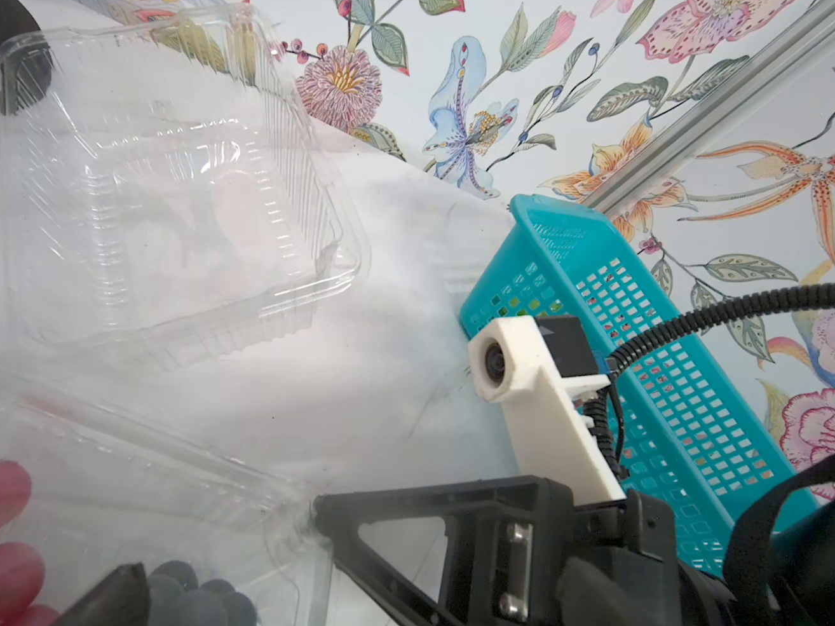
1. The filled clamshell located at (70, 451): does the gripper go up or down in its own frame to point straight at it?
down
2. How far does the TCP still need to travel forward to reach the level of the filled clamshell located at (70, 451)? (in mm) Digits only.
72
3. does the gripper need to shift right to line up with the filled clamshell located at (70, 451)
No
